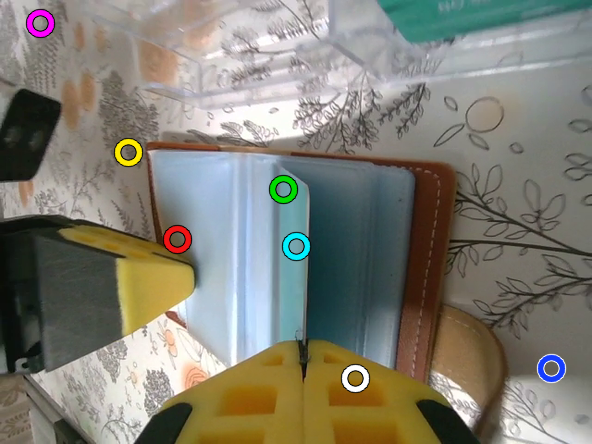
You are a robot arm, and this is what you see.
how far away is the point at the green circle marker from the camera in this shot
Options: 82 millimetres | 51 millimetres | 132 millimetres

132 millimetres

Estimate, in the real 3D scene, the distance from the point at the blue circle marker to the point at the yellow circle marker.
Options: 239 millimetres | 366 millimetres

239 millimetres

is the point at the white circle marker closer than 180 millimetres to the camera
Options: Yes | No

Yes

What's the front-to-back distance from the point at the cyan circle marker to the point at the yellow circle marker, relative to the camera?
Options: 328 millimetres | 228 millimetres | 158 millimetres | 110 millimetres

110 millimetres

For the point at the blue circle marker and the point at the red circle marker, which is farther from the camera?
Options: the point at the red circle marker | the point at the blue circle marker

the point at the red circle marker

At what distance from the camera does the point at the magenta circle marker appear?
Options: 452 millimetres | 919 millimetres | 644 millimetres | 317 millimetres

317 millimetres

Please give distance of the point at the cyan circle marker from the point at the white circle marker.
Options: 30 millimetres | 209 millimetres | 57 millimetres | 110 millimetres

57 millimetres

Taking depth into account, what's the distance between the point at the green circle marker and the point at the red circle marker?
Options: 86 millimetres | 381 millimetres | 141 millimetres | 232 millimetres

86 millimetres

